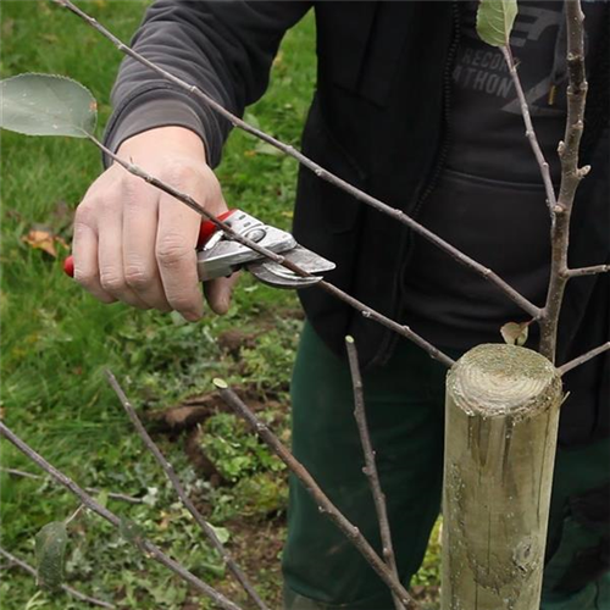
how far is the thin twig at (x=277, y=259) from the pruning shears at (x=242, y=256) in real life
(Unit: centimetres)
around 13.9 centimetres
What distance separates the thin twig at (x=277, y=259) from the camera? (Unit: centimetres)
around 115.2 centimetres
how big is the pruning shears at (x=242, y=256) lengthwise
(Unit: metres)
around 0.212 metres
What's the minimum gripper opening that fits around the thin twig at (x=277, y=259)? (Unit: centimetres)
around 0.6 centimetres
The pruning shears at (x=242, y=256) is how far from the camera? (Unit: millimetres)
around 1288 millimetres
